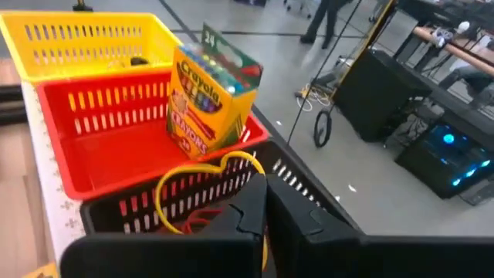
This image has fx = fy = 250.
In real life, the green-and-yellow crayon box is about 4.3 inches long.
The distance from the camera to the green-and-yellow crayon box is 7.4 inches.
Between the red basket at pixel [101, 155] and the black basket at pixel [155, 204], the one that lies farther from the camera is the red basket.
The camera sees the yellow basket at pixel [46, 46] at a depth of 10.3 inches.
